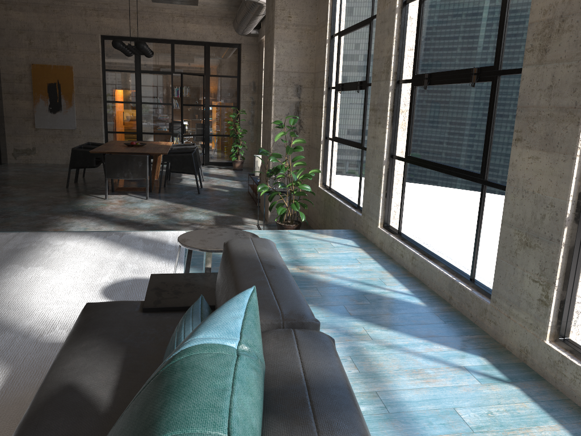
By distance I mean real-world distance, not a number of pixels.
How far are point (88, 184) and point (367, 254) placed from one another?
714 centimetres

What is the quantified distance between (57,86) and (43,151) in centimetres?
163

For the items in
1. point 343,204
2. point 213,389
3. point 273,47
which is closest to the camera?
point 213,389

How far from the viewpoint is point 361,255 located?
13.9ft

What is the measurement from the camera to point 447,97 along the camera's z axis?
342 cm

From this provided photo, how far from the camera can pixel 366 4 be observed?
5.03 metres

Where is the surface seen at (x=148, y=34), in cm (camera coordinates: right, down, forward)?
(-345, -444, 1221)

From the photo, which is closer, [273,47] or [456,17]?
[456,17]

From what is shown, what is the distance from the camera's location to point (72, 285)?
10.7 ft

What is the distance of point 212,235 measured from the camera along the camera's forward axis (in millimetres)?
2822

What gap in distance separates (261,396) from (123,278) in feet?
9.23

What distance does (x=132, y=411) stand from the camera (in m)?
0.84

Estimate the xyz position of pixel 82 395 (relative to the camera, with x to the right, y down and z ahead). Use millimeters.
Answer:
(-588, 503, 1422)

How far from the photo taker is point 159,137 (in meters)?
13.0

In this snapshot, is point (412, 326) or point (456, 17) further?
point (456, 17)

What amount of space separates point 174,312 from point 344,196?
3.94 m

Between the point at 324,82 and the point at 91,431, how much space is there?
5.64 metres

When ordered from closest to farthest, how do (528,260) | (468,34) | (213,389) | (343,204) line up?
1. (213,389)
2. (528,260)
3. (468,34)
4. (343,204)

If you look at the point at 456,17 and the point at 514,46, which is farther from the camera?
the point at 456,17

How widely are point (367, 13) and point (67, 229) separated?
4441mm

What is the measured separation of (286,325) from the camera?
1.27m

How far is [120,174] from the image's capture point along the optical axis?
27.5 feet

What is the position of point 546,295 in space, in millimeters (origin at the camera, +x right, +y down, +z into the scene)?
(1202, 363, 2361)
